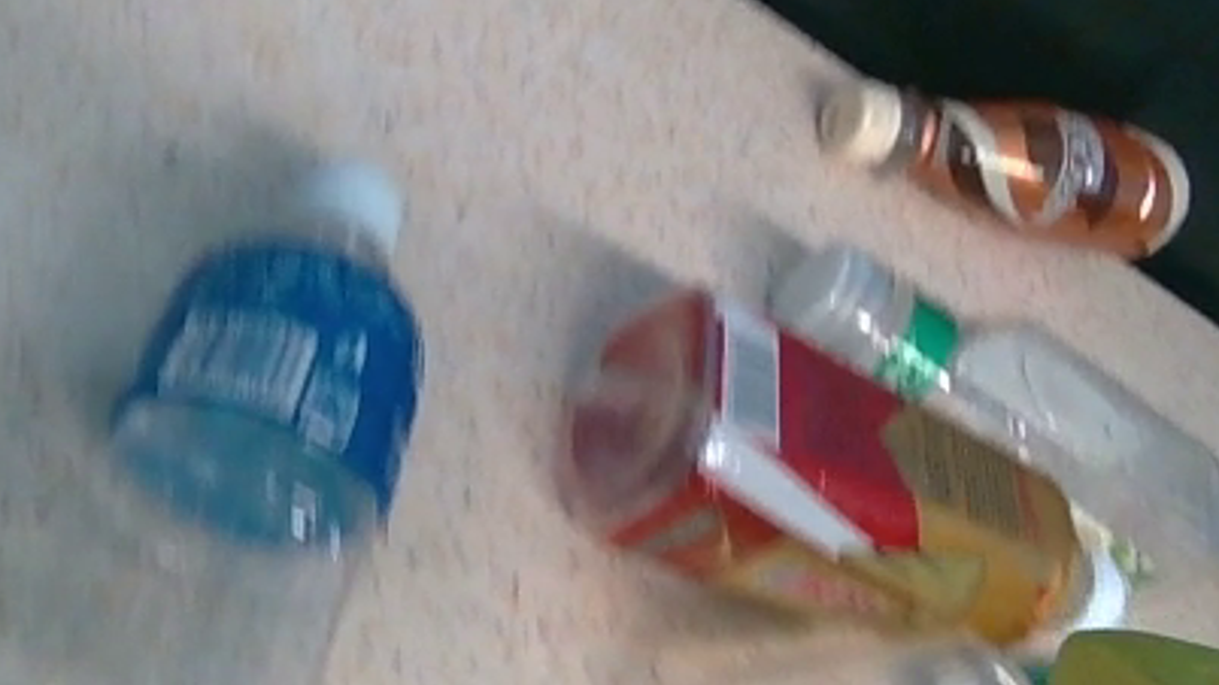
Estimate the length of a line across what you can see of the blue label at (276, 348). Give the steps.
Physical size ≈ 5.9 cm
Edge pixels: (168, 304), (414, 405)
Apparent size = √((414 − 168)² + (405 − 304)²) = 266 px
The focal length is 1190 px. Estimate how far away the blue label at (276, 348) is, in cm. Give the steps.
Distance = focal length × physical size / apparent size = 1190 × 5.9 / 266 = 26.4 cm
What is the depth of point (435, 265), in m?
0.360
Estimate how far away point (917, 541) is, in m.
0.313
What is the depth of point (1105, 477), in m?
0.379
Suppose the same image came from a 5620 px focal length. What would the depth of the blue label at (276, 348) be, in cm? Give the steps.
Distance = focal length × physical size / apparent size = 5620 × 5.9 / 266 = 124.7 cm
